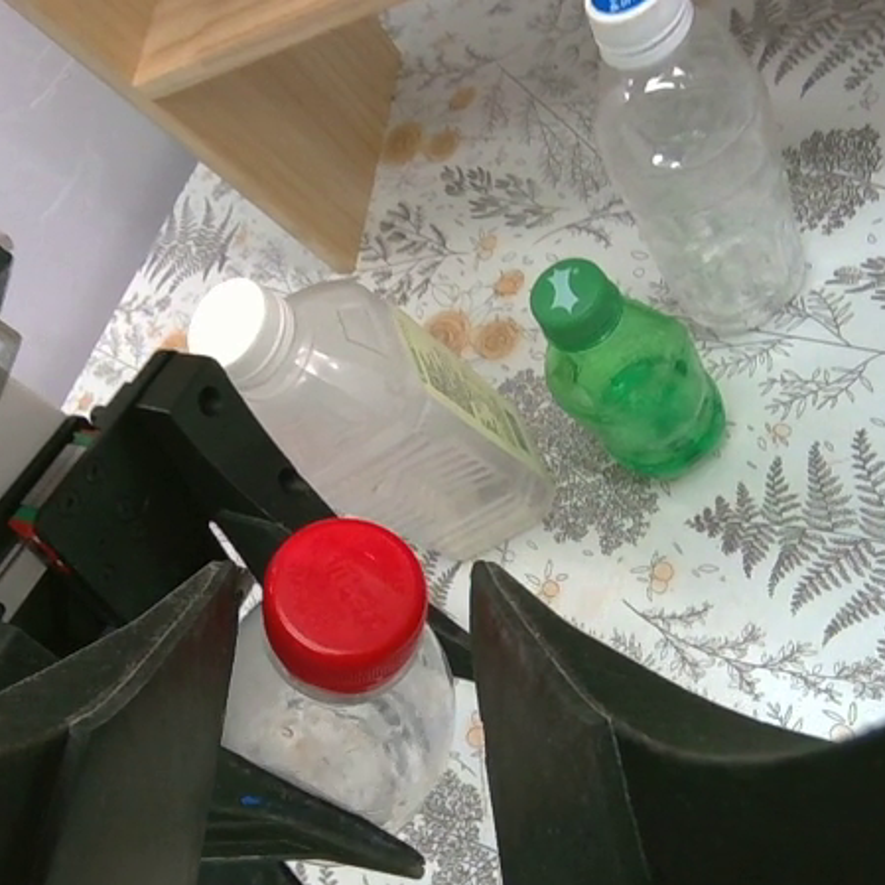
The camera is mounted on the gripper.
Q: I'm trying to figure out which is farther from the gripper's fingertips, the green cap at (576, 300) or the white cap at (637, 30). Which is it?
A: the white cap
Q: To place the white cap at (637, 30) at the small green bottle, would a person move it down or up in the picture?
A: down
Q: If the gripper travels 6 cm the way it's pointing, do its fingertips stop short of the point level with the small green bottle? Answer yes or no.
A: yes
